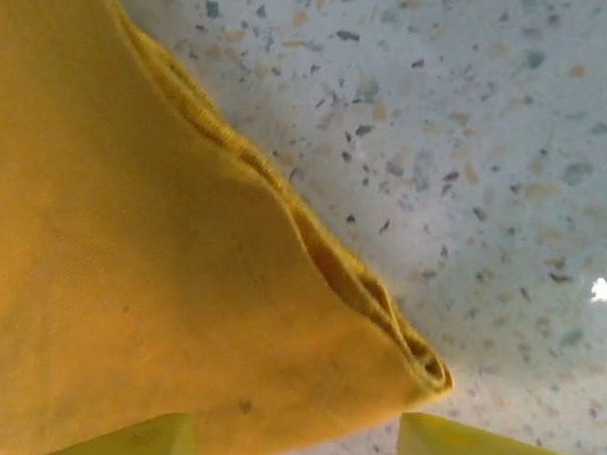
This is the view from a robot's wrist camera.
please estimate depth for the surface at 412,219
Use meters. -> That's 0.085 meters.
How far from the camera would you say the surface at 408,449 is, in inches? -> The depth is 3.2 inches.
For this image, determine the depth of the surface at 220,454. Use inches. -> Somewhere near 5.1 inches.
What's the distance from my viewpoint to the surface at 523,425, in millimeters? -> Estimated at 98 millimeters.
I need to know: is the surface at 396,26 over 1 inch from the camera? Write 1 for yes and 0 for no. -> 1
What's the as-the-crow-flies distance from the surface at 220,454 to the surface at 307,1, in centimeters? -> Looks like 11.3 centimeters.
